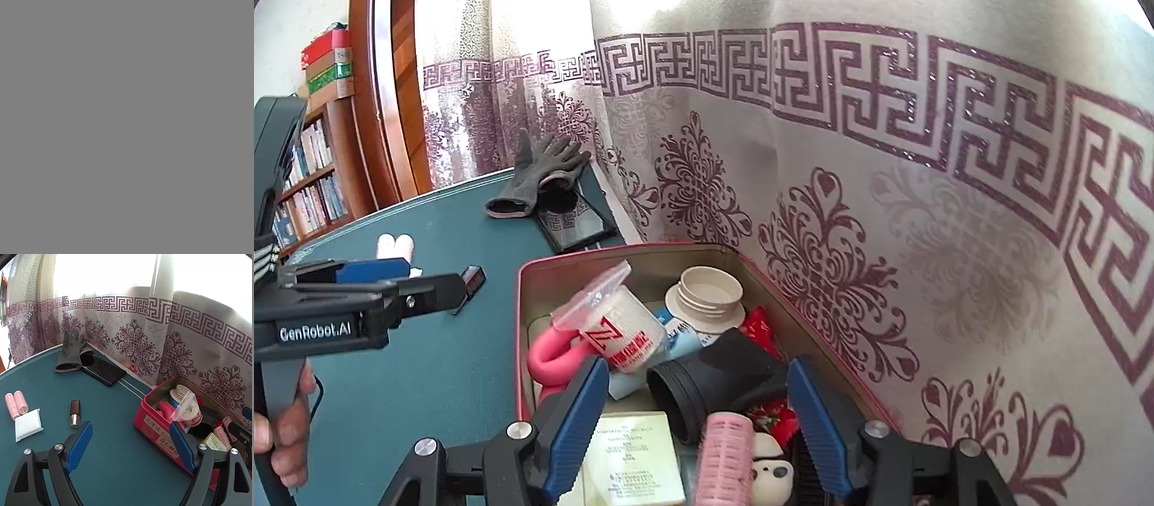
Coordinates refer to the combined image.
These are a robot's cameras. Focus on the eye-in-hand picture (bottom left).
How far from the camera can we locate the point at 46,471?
126mm

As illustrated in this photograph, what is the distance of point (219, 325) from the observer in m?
0.166

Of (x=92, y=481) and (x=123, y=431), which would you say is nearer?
(x=92, y=481)

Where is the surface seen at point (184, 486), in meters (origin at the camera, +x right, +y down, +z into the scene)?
(0.101, 0.181, 0.125)

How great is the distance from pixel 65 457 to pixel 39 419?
194 millimetres

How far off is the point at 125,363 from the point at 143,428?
269mm

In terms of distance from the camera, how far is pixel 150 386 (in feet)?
1.063

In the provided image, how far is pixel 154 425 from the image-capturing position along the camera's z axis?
0.564 ft

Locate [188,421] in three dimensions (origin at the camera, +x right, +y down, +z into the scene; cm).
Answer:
(10.2, 6.7, 16.7)

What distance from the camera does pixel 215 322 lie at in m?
0.170

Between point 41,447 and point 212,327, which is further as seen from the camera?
point 212,327

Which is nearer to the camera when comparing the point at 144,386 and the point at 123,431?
the point at 123,431

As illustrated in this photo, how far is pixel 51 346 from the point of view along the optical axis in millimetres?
466

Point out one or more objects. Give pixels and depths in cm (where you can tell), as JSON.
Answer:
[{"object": "pink tin box", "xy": [148, 429], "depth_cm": 18.3}, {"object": "grey glove", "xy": [70, 352], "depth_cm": 35.2}, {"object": "patterned curtain", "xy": [187, 350], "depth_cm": 24.8}, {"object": "black phone", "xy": [105, 372], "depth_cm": 33.4}, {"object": "green table", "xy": [109, 447], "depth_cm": 18.4}, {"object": "white tissue pack", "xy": [28, 425]}]

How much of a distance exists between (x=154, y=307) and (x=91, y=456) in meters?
0.289

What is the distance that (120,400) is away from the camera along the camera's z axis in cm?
27.2

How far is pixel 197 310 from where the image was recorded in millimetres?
184

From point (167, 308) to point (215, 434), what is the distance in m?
0.261
